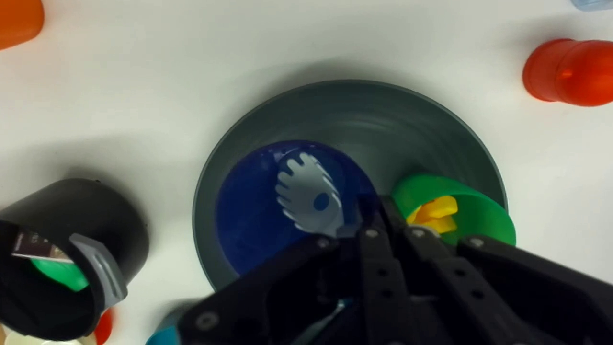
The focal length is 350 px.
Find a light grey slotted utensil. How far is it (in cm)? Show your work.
Pixel: (306, 196)
Edges: (282, 211), (334, 185)
Size in pixels = sqrt((334 - 282)**2 + (211 - 185)**2) = 58 px
Physical size ~ 3.0 cm
Distance from the camera = focal length * physical size / size in pixels = 350 * 3.0 / 58 = 18.1 cm
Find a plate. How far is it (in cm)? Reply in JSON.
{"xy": [374, 108], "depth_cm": 27.1}
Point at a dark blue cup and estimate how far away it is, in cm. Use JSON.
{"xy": [254, 210], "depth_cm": 17.9}
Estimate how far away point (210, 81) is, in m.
0.285
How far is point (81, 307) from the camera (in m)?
0.304
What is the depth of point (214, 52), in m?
0.277
